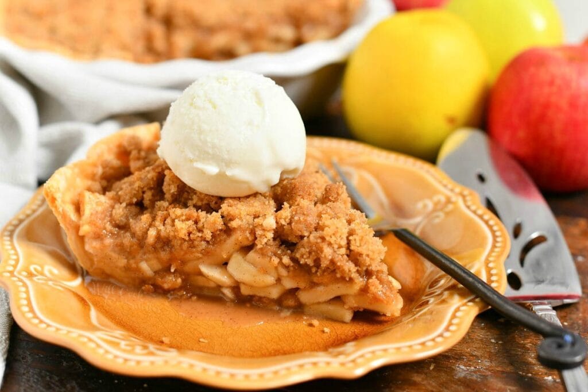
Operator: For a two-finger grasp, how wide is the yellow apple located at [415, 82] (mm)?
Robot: 73 mm.
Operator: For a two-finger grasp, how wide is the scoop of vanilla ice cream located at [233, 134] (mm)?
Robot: 51 mm.
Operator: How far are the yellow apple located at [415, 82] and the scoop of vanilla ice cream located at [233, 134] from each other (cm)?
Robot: 12.9 cm.
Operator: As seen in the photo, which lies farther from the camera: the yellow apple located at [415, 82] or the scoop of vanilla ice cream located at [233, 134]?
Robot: The yellow apple.
